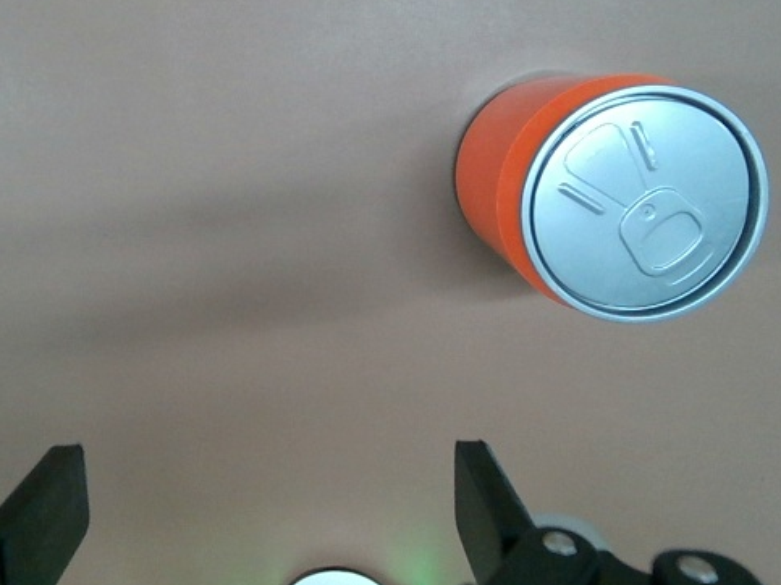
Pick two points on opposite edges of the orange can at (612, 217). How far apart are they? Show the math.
True span: about 16.8 cm
Edge pixels: (612, 76), (612, 319)
Span in pixels = 319 - 76 = 243 px
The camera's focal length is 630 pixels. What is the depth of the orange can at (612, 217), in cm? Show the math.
Depth = focal length * true span / span in pixels = 630 * 16.8 / 243 = 43.6 cm
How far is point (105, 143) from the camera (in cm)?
62.9
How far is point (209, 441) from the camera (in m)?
0.694
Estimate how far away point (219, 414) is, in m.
0.687
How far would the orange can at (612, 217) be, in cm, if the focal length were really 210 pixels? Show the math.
Depth = focal length * true span / span in pixels = 210 * 16.8 / 243 = 14.5 cm
